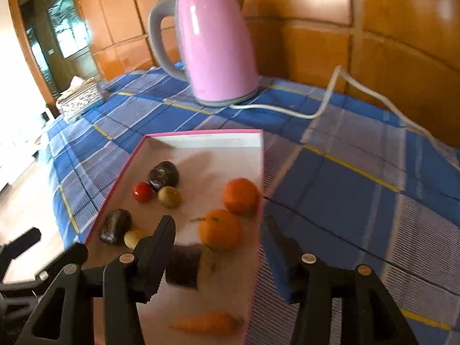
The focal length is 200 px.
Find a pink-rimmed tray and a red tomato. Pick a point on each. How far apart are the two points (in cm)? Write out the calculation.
Pink-rimmed tray: pixel (201, 134), depth ≈ 29.2 cm
Red tomato: pixel (142, 192), depth ≈ 23.9 cm
Offset across the image ≈ 10.6 cm
Depth offset = 29.2 − 23.9 = 5.3 cm
Total distance = √(offset across the image² + depth offset²) = √(10.6² + 5.3²) = 11.9 cm
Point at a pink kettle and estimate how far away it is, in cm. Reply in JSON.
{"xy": [214, 46], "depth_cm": 31.1}
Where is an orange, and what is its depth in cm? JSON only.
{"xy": [219, 230], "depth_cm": 17.2}
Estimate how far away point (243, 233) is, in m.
0.198
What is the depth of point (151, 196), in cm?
24.7
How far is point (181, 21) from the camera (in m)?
0.294
